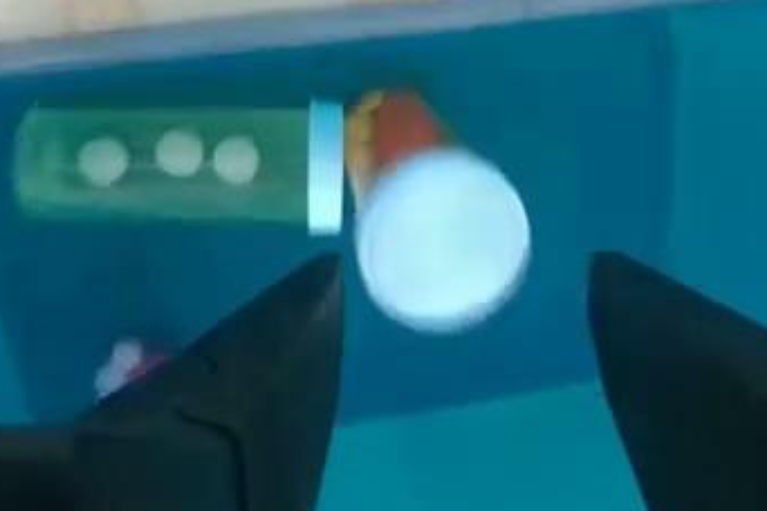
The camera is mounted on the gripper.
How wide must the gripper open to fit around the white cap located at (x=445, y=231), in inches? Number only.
1.0
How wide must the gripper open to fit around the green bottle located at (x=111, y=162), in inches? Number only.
0.9
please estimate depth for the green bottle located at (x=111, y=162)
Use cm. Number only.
14.9
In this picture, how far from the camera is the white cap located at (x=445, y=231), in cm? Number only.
10.7
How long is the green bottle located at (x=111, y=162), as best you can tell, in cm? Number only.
6.4
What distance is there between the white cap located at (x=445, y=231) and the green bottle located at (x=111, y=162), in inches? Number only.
3.1
